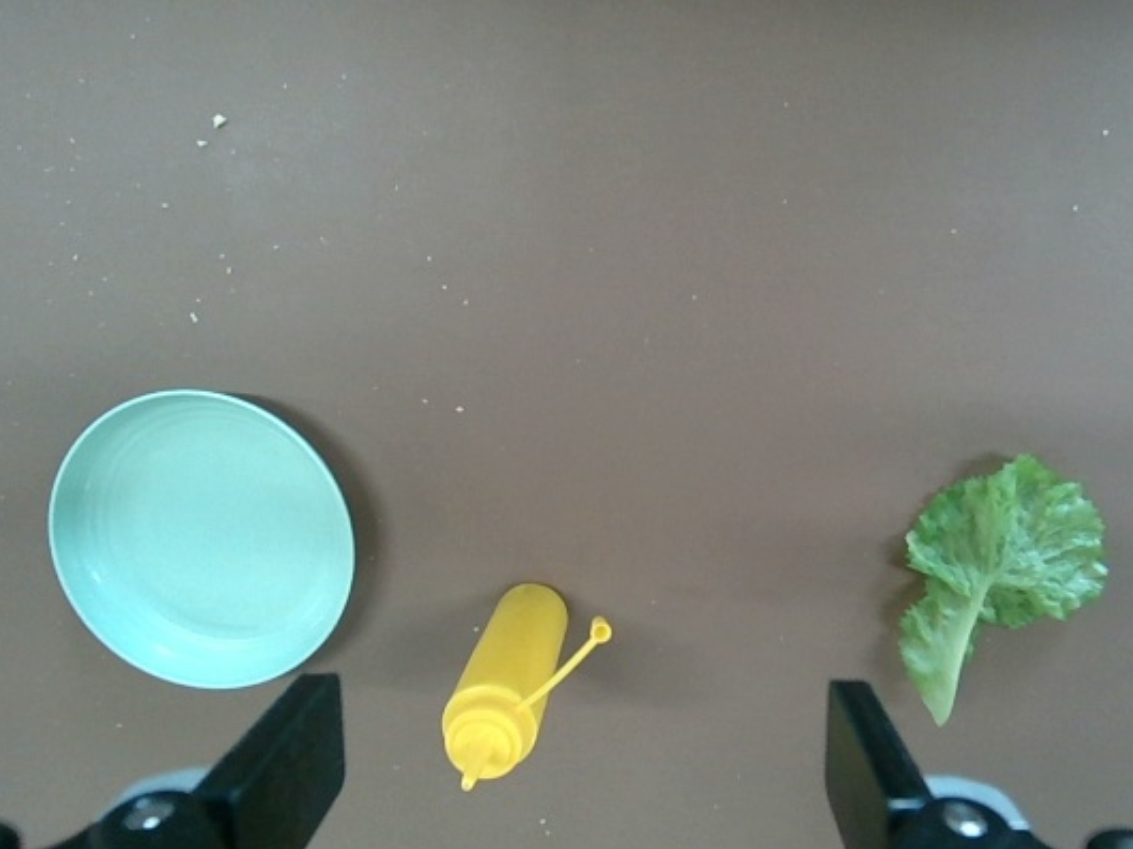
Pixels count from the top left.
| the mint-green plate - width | 19.8 cm. |
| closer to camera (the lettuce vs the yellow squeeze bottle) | The yellow squeeze bottle. |
